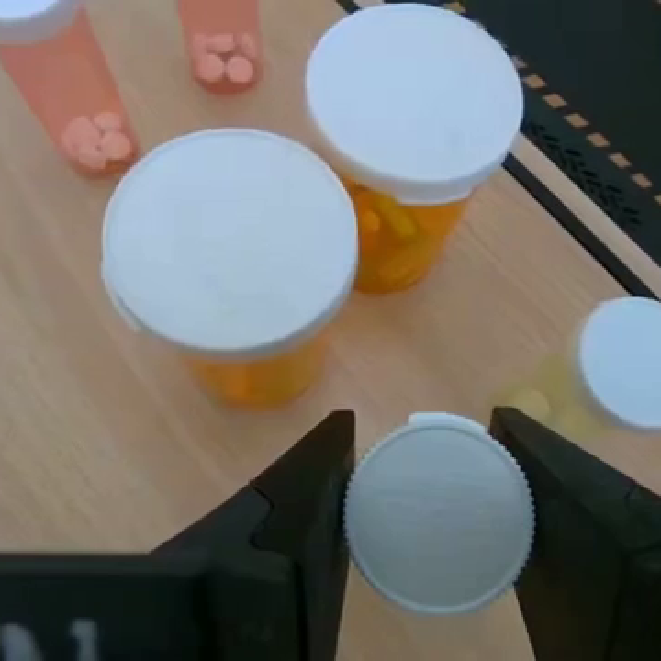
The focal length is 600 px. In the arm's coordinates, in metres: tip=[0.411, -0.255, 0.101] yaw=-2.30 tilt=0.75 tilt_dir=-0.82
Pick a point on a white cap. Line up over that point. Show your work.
White cap: pixel (414, 85)
Going straight down, the gripper lands at: (423, 434)
Offset right in the image: about -0.001 m
Offset up in the image: about 0.067 m
Image right, in the arm's axes = (cos(yaw), sin(yaw)) = (cos(-2.30), sin(-2.30)) = (-0.666, -0.746)
Image up, in the arm's axes = (-sin(yaw), cos(yaw)) = (0.746, -0.666)
Move = offset right * image right + offset up * image up = -0.001 * (-0.666, -0.746) + 0.067 * (0.746, -0.666) = (0.051, -0.044) m
Target = tip + move = (0.411, -0.255) + (0.051, -0.044) = (0.462, -0.299) m
Length of the move = sqrt(0.051^2 + (-0.044)^2) = 0.067 m
Lined up to begin with (within 0.02 m)? 0.067 >= 0.02, so no
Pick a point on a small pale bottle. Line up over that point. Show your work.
Small pale bottle: pixel (37, 30)
Going straight down, the gripper lands at: (423, 434)
Offset right in the image: about -0.081 m
Offset up in the image: about 0.083 m
Image right, in the arm's axes = (cos(yaw), sin(yaw)) = (cos(-2.30), sin(-2.30)) = (-0.666, -0.746)
Image up, in the arm's axes = (-sin(yaw), cos(yaw)) = (0.746, -0.666)
Move = offset right * image right + offset up * image up = -0.081 * (-0.666, -0.746) + 0.083 * (0.746, -0.666) = (0.116, 0.005) m
Target = tip + move = (0.411, -0.255) + (0.116, 0.005) = (0.527, -0.250) m
Length of the move = sqrt(0.116^2 + 0.005^2) = 0.116 m
Lined up to begin with (within 0.02 m)? 0.116 >= 0.02, so no
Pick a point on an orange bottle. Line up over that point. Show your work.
Orange bottle: pixel (224, 54)
Going straight down, the gripper lands at: (423, 434)
Offset right in the image: about -0.052 m
Offset up in the image: about 0.128 m
Image right, in the arm's axes = (cos(yaw), sin(yaw)) = (cos(-2.30), sin(-2.30)) = (-0.666, -0.746)
Image up, in the arm's axes = (-sin(yaw), cos(yaw)) = (0.746, -0.666)
Move = offset right * image right + offset up * image up = -0.052 * (-0.666, -0.746) + 0.128 * (0.746, -0.666) = (0.130, -0.046) m
Target = tip + move = (0.411, -0.255) + (0.130, -0.046) = (0.541, -0.301) m
Length of the move = sqrt(0.130^2 + (-0.046)^2) = 0.138 m
Lined up to begin with (within 0.02 m)? 0.138 >= 0.02, so no
